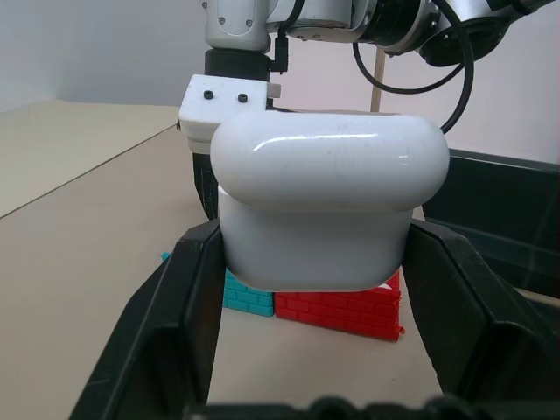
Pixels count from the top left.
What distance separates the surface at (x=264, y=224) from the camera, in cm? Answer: Maybe 8.4cm.
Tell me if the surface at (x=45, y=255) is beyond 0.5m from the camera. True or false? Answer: false
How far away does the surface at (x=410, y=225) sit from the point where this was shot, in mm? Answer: 90mm, roughly.
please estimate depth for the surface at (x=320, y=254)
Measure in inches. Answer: The depth is 3.5in.
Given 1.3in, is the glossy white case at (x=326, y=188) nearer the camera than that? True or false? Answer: false
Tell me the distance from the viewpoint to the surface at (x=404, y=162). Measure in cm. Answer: About 6.9cm.
